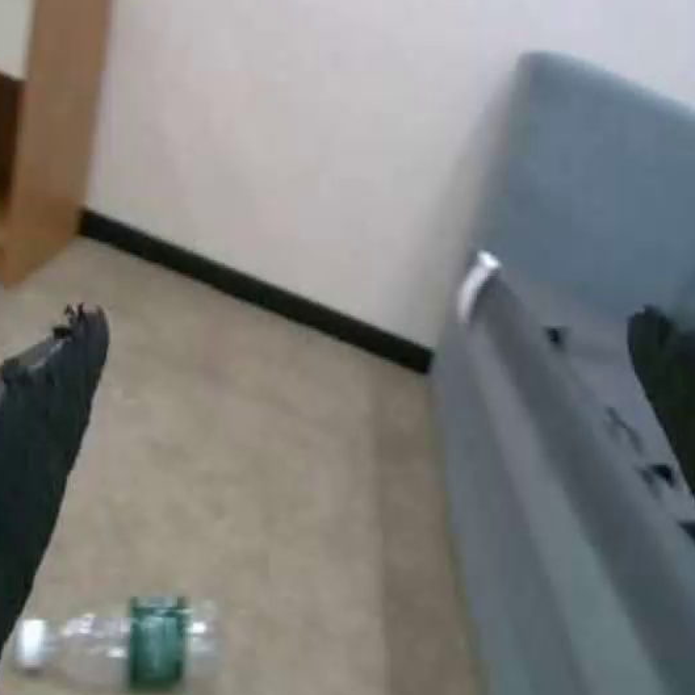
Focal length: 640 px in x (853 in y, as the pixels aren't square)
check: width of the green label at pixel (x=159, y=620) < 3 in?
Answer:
yes
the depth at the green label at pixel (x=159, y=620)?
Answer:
It's roughly 23.4 in from the lens.
